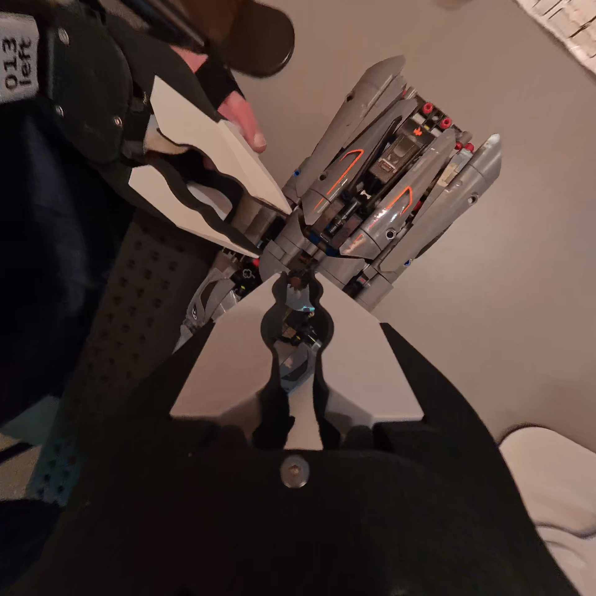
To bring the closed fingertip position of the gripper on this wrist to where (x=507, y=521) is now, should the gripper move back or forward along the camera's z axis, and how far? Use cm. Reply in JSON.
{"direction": "back", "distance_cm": 10.6}

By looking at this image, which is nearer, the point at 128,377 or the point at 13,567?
the point at 13,567

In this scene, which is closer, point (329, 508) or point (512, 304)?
point (329, 508)

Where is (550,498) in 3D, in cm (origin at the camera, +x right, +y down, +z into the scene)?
(22.3, 17.7, 22.1)

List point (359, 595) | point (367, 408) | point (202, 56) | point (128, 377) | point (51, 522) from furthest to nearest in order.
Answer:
point (128, 377), point (51, 522), point (202, 56), point (367, 408), point (359, 595)

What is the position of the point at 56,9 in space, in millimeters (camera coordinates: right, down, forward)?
(-127, -152, 132)

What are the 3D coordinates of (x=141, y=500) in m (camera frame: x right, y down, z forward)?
(-0.028, 0.037, 0.045)

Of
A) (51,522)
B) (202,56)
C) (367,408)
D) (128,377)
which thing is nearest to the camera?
(367,408)

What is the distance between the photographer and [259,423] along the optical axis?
0.074 m

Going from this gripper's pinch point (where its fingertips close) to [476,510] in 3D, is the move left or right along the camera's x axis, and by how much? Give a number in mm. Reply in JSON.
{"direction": "right", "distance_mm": 31}

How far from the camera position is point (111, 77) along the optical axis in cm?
14.1

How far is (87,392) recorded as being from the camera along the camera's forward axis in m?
0.281

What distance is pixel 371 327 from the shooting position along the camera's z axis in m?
0.093

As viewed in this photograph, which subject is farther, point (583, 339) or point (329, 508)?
point (583, 339)

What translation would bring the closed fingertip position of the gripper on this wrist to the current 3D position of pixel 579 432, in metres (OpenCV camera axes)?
(0.244, 0.132, 0.065)

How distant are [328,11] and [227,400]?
0.345m

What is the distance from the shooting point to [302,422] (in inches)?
10.31

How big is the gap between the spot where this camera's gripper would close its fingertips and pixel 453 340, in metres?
0.173

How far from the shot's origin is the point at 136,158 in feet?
0.559

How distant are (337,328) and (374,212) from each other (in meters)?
0.114

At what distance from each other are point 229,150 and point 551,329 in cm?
29.3

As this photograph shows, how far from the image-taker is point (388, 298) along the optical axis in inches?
9.45

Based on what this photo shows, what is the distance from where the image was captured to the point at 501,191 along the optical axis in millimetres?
218

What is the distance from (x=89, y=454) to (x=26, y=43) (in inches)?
14.21

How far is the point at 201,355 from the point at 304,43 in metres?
0.311

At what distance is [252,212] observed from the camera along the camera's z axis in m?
0.250

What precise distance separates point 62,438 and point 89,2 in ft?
1.547
